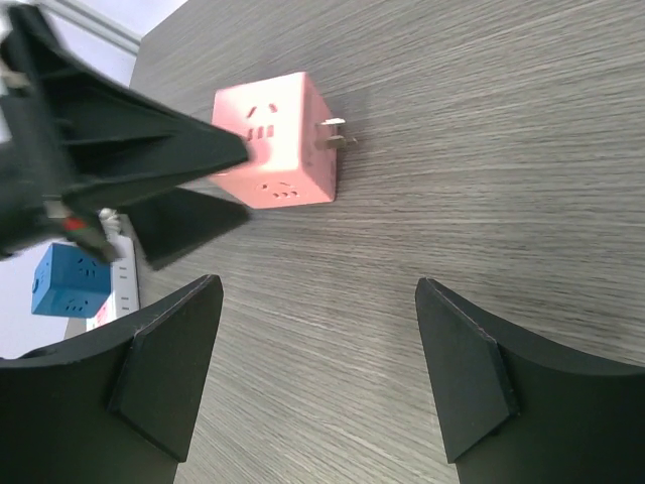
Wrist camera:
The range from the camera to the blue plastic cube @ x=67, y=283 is 0.395 metres.
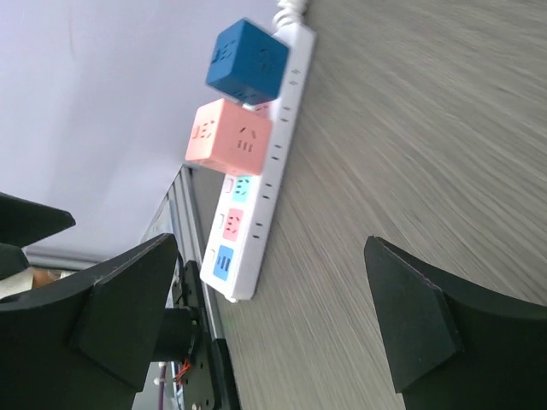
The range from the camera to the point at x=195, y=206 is 0.534 metres.
